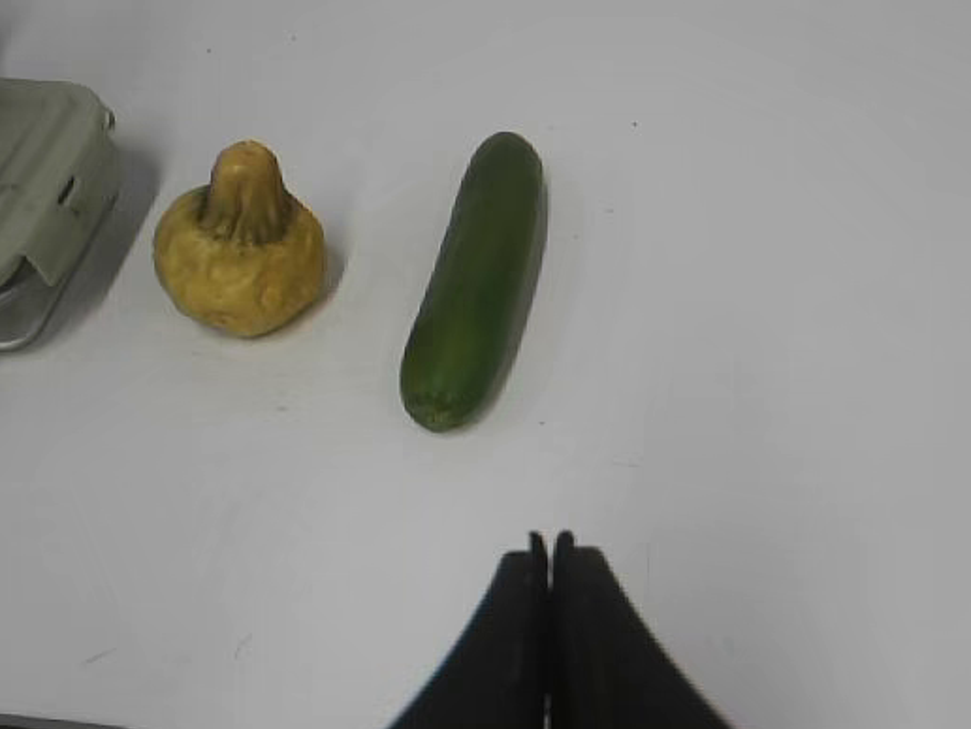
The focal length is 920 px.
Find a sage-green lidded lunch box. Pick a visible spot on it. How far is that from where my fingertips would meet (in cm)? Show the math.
Where the fingertips would meet: pixel (548, 611), depth ≈ 12.1 cm
Sage-green lidded lunch box: pixel (8, 179), depth ≈ 40.2 cm
Ahead = object depth − fingertip depth = 40.2 − 12.1 = 28.1 cm
Right of the fingertips ≈ -23.6 cm
Down from the fingertips ≈ -12.8 cm
Distance = √(ahead² + right² + down²) = √(28.1² + (-23.6)² + (-12.8)²) = 38.9 cm
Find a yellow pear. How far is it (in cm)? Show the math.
Position in the image: (238, 247)
Opposite edges: (170, 295), (303, 206)
Size in pixels = √((303 − 170)² + (295 − 206)²) = 160 px
Real size ≈ 6.8 cm
Distance from the camera = focal length × real size / size in pixels = 920 × 6.8 / 160 = 39.1 cm
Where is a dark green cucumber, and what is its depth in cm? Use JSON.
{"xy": [475, 277], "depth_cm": 39.8}
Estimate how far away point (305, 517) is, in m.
0.375
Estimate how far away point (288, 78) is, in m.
0.541
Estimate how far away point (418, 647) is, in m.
0.344
